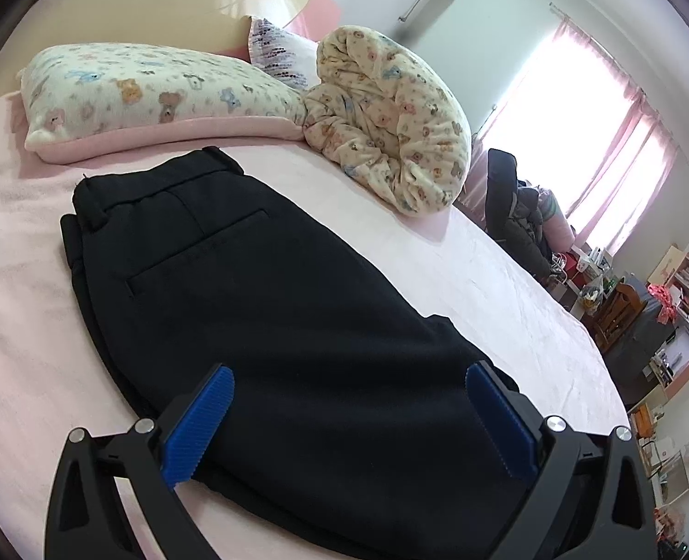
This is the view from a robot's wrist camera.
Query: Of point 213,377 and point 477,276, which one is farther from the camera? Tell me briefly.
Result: Between point 477,276 and point 213,377, the more distant from the lens is point 477,276.
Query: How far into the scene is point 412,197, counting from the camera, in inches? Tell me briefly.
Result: From the viewpoint of this photo, point 412,197 is 22.4 inches away.
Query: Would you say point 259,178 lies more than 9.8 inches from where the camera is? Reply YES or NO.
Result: YES.
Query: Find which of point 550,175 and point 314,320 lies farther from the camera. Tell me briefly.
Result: Between point 314,320 and point 550,175, the one that lies farther from the camera is point 550,175.
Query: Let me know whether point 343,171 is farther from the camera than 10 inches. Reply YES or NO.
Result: YES.
